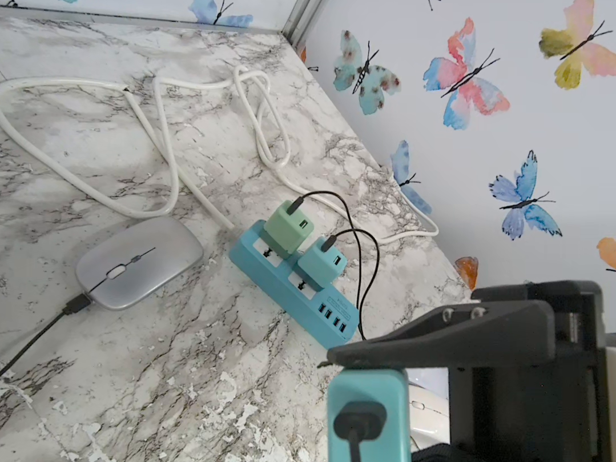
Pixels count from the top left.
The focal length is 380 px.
Knock the silver wireless mouse near [132, 264] into the teal power strip near [322, 311]: which way does the teal power strip near [322, 311] go on camera, right or left?
right
Once the image is turned upside down by a half-turn rotation, is the silver wireless mouse near [132, 264] on the right or left of the teal power strip near [322, 311]?
right
